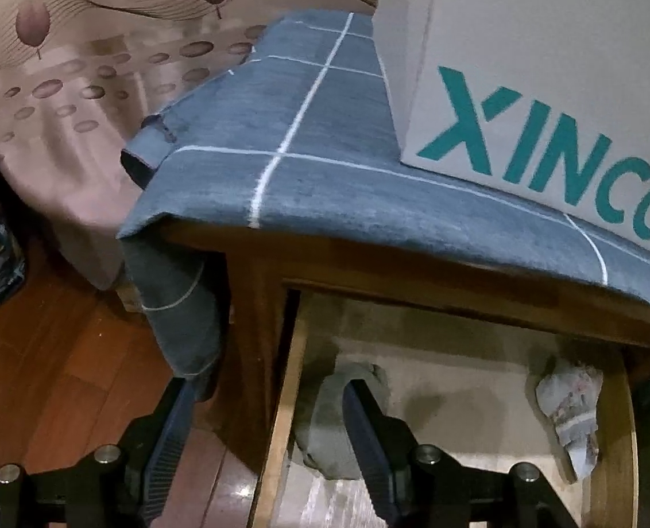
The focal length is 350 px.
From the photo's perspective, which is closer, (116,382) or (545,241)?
(545,241)

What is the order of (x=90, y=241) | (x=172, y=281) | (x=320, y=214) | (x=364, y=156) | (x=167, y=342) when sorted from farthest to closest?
(x=90, y=241)
(x=167, y=342)
(x=172, y=281)
(x=364, y=156)
(x=320, y=214)

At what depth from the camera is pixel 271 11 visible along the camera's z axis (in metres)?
0.38

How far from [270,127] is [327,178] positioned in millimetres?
46

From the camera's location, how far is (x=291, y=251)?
129mm

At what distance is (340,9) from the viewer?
38.2cm

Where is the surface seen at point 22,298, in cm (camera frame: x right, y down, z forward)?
(-65.6, 6.6, 56.2)

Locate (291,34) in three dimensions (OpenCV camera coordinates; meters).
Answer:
(-0.020, -0.197, 0.255)

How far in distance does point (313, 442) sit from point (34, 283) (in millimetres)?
739

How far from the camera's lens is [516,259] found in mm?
100

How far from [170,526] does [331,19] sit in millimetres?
682

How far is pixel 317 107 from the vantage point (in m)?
0.16

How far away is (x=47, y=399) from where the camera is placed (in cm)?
44.4

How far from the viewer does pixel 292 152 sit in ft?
0.40

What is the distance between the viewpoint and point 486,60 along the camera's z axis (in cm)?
9.5

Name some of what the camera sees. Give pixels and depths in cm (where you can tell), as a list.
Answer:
- blue checked cloth (285, 136): 13.3 cm
- leaf-patterned curtain (111, 10): 28.4 cm
- wooden drawer (273, 445): 19.7 cm
- white XINCCI shoe box (559, 66)

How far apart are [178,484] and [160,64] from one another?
0.59 metres

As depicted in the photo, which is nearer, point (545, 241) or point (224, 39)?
point (545, 241)
